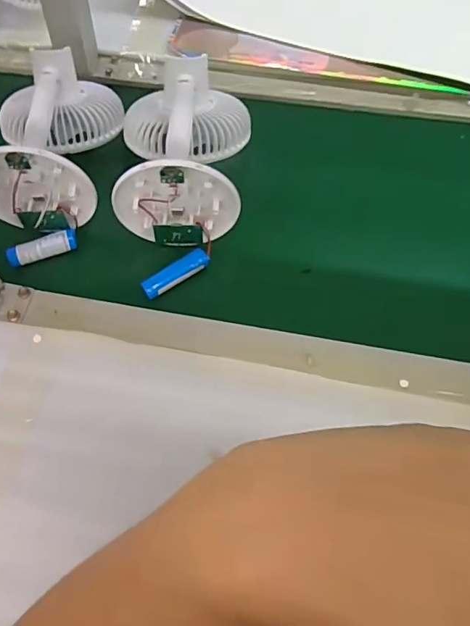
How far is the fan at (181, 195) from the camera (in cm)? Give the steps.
Edges: (186, 56), (151, 300)
Physical size ~ 22.9 cm
Size in pixels = sqrt((186 - 151)**2 + (300 - 56)**2) = 246 px
Focal length ~ 480 px
Distance = focal length * physical size / size in pixels = 480 * 22.9 / 246 = 44.7 cm
